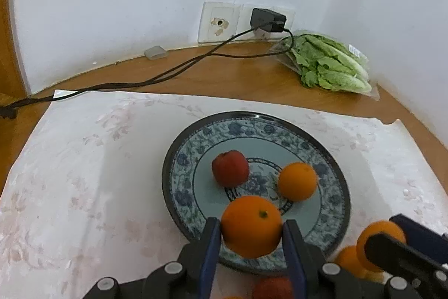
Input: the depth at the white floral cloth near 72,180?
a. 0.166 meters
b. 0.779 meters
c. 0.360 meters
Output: a
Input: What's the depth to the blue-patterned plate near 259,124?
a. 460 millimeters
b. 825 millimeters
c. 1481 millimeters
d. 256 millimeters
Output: d
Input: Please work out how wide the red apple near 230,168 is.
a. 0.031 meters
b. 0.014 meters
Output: a
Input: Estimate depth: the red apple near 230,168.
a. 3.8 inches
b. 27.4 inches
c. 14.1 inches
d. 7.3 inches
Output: d
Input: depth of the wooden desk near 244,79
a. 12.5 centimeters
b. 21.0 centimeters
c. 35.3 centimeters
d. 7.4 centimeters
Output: c
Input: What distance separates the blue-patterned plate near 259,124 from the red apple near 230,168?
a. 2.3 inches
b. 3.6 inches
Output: b
